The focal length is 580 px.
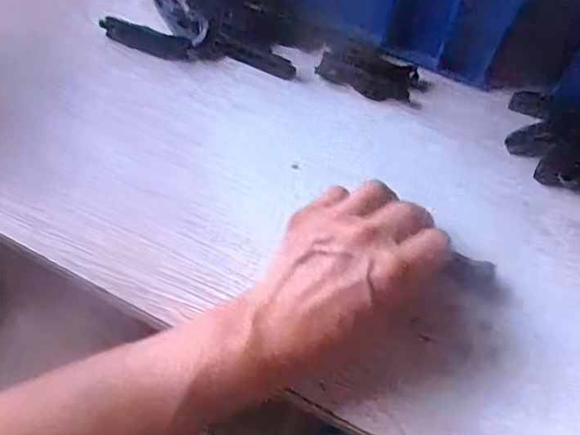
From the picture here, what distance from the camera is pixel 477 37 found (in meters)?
0.437

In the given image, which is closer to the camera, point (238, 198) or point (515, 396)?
point (515, 396)

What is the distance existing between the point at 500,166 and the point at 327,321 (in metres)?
0.202

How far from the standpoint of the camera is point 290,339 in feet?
1.052

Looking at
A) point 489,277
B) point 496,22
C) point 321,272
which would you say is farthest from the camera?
point 496,22

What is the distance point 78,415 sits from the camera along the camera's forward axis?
0.296 metres

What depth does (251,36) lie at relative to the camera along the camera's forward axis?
472mm

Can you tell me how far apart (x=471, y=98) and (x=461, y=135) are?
0.037 metres

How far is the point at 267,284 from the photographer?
0.339 metres

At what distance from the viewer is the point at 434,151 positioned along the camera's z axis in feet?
1.438

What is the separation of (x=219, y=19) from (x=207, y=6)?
1.5 centimetres

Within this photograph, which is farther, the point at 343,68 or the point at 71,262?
the point at 343,68

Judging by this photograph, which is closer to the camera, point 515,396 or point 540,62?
point 515,396

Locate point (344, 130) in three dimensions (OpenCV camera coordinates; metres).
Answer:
(0.042, -0.066, 0.443)

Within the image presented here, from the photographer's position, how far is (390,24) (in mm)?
456

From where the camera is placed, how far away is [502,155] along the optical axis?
1.430 feet

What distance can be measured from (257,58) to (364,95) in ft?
0.301

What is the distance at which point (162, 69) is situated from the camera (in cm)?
47.2

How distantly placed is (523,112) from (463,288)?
0.542 feet

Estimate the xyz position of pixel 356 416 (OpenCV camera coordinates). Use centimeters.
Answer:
(3.9, 11.9, 34.4)

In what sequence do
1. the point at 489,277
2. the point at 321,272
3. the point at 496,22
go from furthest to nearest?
the point at 496,22
the point at 489,277
the point at 321,272

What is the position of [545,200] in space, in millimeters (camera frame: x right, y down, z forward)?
(185, -12, 418)
